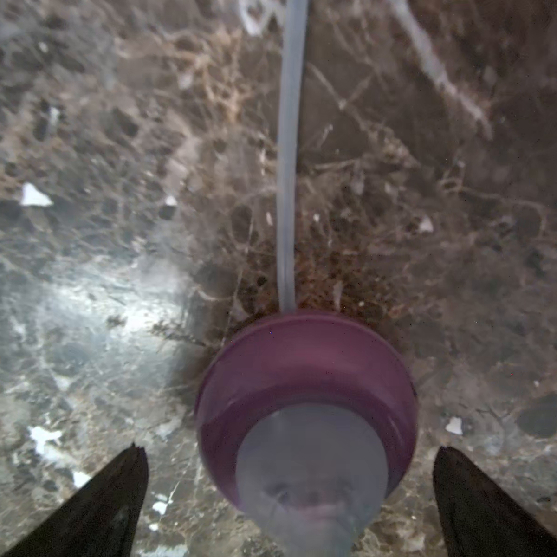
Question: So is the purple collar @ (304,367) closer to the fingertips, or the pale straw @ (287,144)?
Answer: purple collar

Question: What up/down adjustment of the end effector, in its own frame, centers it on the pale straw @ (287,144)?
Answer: up: 8.2 cm

